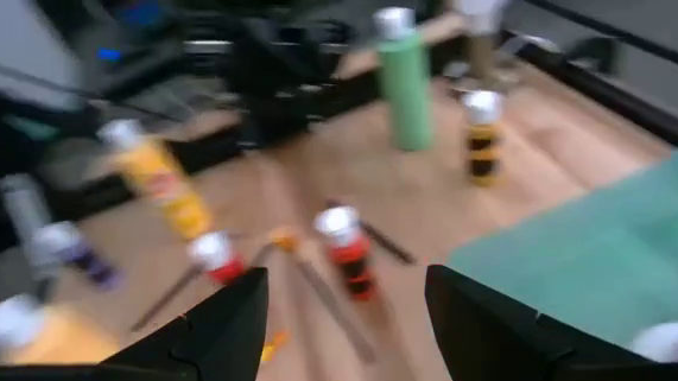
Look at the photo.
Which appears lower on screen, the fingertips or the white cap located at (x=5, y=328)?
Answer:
the white cap located at (x=5, y=328)
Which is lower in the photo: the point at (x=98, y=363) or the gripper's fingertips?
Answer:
the point at (x=98, y=363)
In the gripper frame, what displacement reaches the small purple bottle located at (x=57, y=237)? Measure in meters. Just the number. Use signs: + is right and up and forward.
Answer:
(-0.30, -0.12, 0.30)
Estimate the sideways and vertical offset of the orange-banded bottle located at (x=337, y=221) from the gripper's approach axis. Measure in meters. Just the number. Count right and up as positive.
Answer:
(0.01, -0.06)
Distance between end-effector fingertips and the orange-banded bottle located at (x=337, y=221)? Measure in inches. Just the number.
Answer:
8
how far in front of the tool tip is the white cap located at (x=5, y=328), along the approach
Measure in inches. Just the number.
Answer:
5
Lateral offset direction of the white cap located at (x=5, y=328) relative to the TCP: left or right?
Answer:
left
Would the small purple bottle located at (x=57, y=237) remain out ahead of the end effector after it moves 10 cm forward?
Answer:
yes
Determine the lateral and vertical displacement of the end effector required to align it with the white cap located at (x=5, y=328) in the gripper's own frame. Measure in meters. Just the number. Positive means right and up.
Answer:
(-0.22, -0.10)
